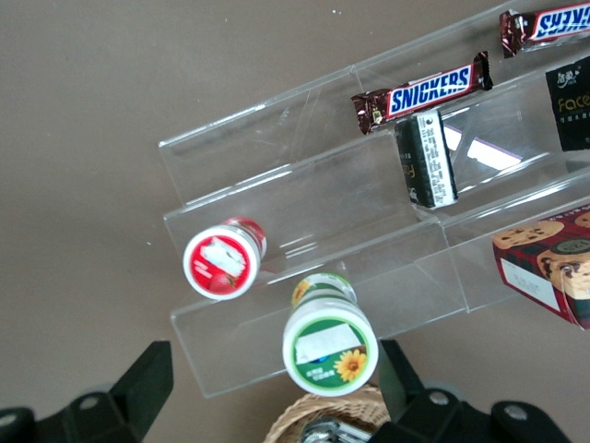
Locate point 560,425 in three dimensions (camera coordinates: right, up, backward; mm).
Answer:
(335, -260, -452)

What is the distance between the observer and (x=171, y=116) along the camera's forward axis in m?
0.415

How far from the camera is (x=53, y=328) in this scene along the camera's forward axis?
0.452 metres

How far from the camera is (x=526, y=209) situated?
0.270 meters

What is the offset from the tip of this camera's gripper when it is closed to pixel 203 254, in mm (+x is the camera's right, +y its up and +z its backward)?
(-60, 30, -104)

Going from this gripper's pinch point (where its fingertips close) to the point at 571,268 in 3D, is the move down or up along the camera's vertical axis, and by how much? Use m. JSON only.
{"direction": "up", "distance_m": 0.028}

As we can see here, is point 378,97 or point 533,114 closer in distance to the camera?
point 378,97

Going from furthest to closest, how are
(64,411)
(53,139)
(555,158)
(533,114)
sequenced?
(53,139), (533,114), (555,158), (64,411)

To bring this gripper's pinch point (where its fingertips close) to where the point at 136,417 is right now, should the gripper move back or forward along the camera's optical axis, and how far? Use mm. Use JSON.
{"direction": "back", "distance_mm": 46}

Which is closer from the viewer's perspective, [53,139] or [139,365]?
[139,365]

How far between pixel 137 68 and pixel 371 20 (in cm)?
27.4

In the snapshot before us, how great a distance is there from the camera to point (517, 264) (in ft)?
0.783

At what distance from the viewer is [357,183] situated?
1.367 ft

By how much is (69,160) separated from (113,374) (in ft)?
0.909

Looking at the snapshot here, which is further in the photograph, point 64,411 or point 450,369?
point 450,369

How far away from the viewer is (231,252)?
25.8 centimetres

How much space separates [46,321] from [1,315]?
0.191 feet

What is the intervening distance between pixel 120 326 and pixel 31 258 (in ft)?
0.454

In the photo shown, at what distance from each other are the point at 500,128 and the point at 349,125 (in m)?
0.169

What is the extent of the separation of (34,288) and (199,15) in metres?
0.392

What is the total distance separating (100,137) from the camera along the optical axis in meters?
0.420

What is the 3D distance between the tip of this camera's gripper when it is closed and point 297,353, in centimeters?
4.9

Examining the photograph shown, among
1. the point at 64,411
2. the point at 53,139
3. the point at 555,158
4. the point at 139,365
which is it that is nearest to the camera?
the point at 64,411

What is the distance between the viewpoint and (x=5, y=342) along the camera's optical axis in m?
0.456

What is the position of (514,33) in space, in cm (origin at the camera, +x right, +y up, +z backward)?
(21.6, 18.9, -35.3)

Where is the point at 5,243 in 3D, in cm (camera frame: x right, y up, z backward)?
(-36.6, -2.6, -43.9)

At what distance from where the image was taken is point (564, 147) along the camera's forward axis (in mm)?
314
